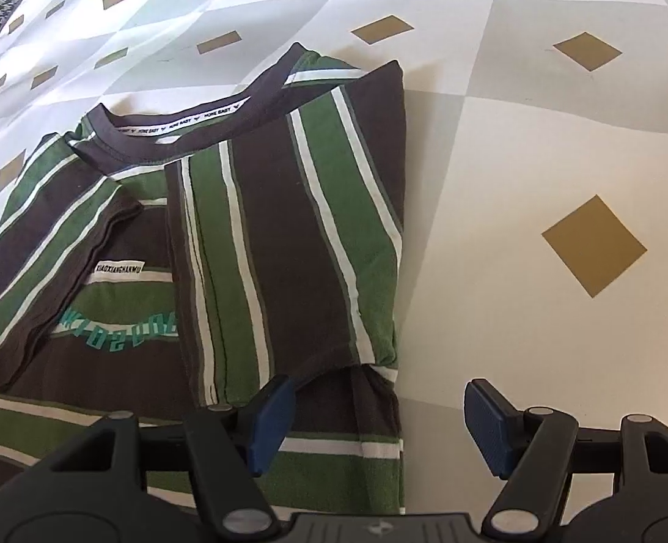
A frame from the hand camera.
Of the spot at pixel (x=532, y=447) and the spot at pixel (x=11, y=391), the one in front from the camera's view is the spot at pixel (x=532, y=447).
Taking the spot at pixel (x=579, y=277) as the reference, the spot at pixel (x=79, y=54) is farther away by 34.4 cm.
The distance separating the spot at pixel (x=532, y=447) and the spot at pixel (x=79, y=54) is roughly 70.7 cm.
The depth of the spot at pixel (x=283, y=499) is 16.8 cm.
The spot at pixel (x=549, y=123) sits 23.9 cm from the camera.
Looking through the camera, the spot at pixel (x=74, y=79) is about 43.4 cm away.
